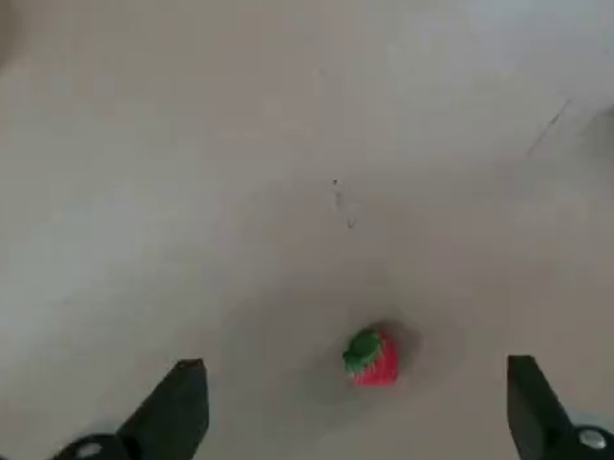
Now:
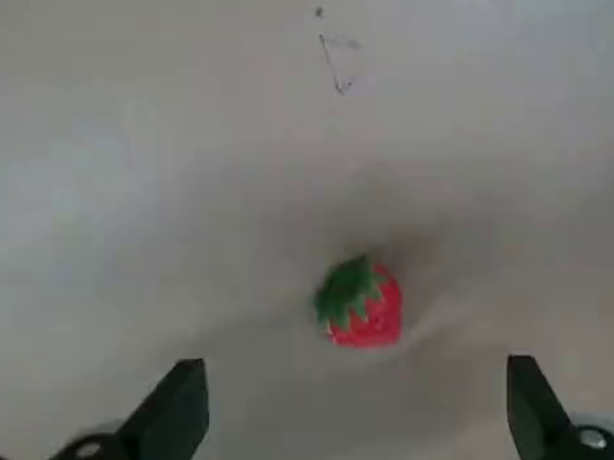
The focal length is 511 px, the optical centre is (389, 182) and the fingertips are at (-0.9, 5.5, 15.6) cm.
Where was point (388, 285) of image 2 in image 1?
[387, 346]
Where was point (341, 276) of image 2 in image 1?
[358, 341]
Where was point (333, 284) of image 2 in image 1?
[353, 347]
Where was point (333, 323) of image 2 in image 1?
[354, 371]
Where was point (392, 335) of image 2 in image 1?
[393, 381]
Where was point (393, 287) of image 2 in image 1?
[391, 347]
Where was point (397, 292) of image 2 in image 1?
[394, 351]
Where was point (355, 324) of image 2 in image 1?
[367, 371]
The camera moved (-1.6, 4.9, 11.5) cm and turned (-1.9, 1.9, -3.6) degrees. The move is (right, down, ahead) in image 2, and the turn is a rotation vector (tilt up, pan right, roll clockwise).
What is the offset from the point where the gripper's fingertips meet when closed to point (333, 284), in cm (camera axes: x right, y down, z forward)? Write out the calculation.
Same point in image 1: (353, 347)
Lens distortion: small
Corrected for the turn = (353, 347) rotated by (1.9, -1.9, 3.6) degrees = (327, 326)
Parallax in y = 326 − 284 = 42 px
Pixels from centre = 326 − 182 = 144 px
Depth = (focal length × move down − pixels from centre × move ahead) / parallax = (511 × 4.9 − 144 × 11.5) / 42 = (2503.9 − 1656) / 42 = 847.9 / 42 = 20.2 cm
Right of the camera = (x − centre x) × depth / focal length = (333 − 389) × 20.2 / 511 = -2.2 cm
Down from the camera = (y − centre y) × depth / focal length = (284 − 182) × 20.2 / 511 = 4.0 cm
From the fingertips = (right, down, depth) − fingertips = (-2.2, 4.0, 20.2) − (-0.9, 5.5, 15.6) = (-1.3, -1.5, 4.6) cm
Between the fingers? no
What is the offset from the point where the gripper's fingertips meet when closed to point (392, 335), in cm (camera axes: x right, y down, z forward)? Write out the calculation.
Same point in image 1: (393, 381)
Lens distortion: small, but the point shifts too little to triangulate reliably
Estimated depth ≈ 18.8 cm
Right of the camera = (x − centre x) × depth / focal length = (392 − 389) × 18.8 / 511 = 0.1 cm
Down from the camera = (y − centre y) × depth / focal length = (335 − 182) × 18.8 / 511 = 5.6 cm
From the fingertips = (right, down, depth) − fingertips = (0.1, 5.6, 18.8) − (-0.9, 5.5, 15.6) = (1.0, 0.1, 3.2) cm
Between the fingers? no
